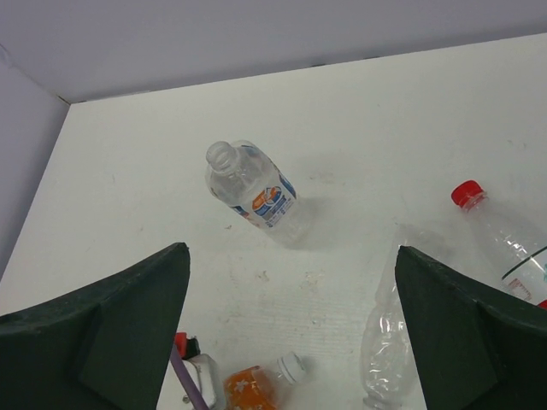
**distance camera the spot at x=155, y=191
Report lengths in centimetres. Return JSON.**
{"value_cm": 63.4}

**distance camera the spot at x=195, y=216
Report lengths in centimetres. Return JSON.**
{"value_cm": 58.1}

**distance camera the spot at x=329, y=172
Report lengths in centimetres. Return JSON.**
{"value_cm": 51.9}

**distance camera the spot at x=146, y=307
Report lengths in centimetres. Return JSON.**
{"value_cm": 10.9}

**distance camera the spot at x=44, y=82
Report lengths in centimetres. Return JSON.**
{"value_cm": 77.5}

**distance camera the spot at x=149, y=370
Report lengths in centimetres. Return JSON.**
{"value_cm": 11.3}

